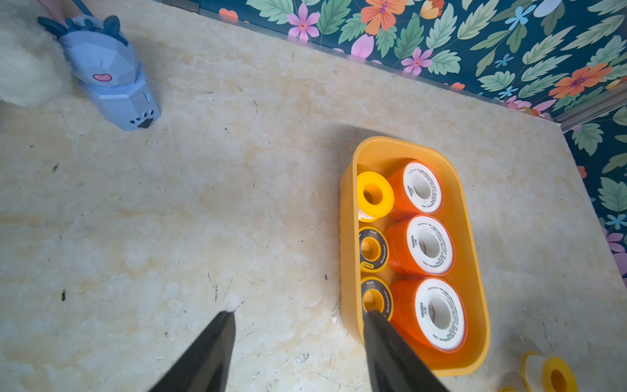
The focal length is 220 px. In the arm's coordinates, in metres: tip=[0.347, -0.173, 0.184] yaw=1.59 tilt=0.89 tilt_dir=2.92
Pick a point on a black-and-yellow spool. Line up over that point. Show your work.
Black-and-yellow spool: pixel (373, 242)
Where the gripper would land: (262, 303)
Gap right in the picture: about 0.140 m
Gap up in the picture: about 0.067 m
Picture right, in the arm's axes = (cos(yaw), sin(yaw)) = (cos(1.59), sin(1.59)) = (-0.019, 1.000)
Picture up, in the arm's axes = (-sin(yaw), cos(yaw)) = (-1.000, -0.019)
Move = gap right * picture right + gap up * picture up = 0.140 * (-0.019, 1.000) + 0.067 * (-1.000, -0.019) = (-0.070, 0.139) m
Goal = tip + move = (0.347, -0.173) + (-0.070, 0.139) = (0.277, -0.034) m
Length of the move = sqrt((-0.070)^2 + 0.139^2) = 0.156 m
Already lined up (within 0.02 m)? 0.156 >= 0.02, so no
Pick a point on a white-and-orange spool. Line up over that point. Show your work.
White-and-orange spool: pixel (414, 184)
Where the gripper would land: (262, 303)
Gap right in the picture: about 0.195 m
Gap up in the picture: about 0.139 m
Picture right, in the arm's axes = (cos(yaw), sin(yaw)) = (cos(1.59), sin(1.59)) = (-0.019, 1.000)
Picture up, in the arm's axes = (-sin(yaw), cos(yaw)) = (-1.000, -0.019)
Move = gap right * picture right + gap up * picture up = 0.195 * (-0.019, 1.000) + 0.139 * (-1.000, -0.019) = (-0.143, 0.192) m
Goal = tip + move = (0.347, -0.173) + (-0.143, 0.192) = (0.204, 0.019) m
Length of the move = sqrt((-0.143)^2 + 0.192^2) = 0.239 m
Already lined up (within 0.02 m)? 0.239 >= 0.02, so no
